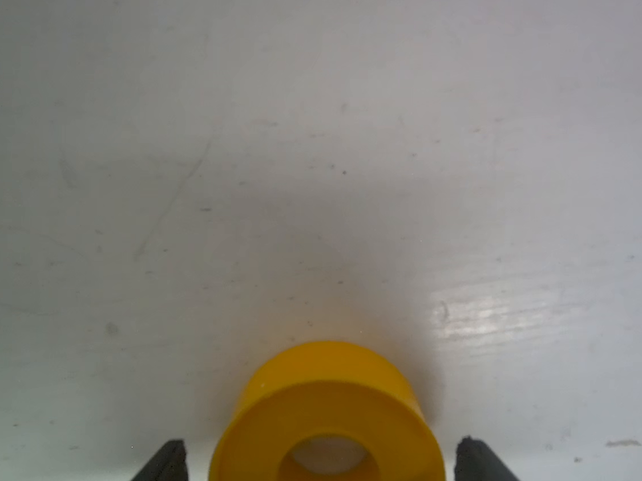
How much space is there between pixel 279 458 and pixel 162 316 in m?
0.044

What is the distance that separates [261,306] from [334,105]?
49 millimetres

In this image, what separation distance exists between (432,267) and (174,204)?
0.064 m

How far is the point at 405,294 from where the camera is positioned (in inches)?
3.83

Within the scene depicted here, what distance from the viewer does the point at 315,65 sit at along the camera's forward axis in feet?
0.280

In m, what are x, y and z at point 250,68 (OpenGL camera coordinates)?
(-0.015, 0.036, -0.086)

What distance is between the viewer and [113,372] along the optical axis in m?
0.104

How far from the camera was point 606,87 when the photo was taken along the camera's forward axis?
83mm

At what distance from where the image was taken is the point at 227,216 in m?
0.093

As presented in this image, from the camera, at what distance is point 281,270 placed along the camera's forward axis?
96mm

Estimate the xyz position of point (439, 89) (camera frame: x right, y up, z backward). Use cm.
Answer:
(2.7, 3.2, -8.5)

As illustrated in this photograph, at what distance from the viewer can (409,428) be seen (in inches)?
3.45

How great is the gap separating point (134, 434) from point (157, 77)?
0.290 feet

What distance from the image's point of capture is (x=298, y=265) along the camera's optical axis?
96mm

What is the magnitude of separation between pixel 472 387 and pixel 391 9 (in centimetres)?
9.1

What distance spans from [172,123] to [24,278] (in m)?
0.053

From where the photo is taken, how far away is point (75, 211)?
9.3 cm

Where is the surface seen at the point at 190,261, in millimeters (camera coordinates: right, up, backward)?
(-32, -5, -96)
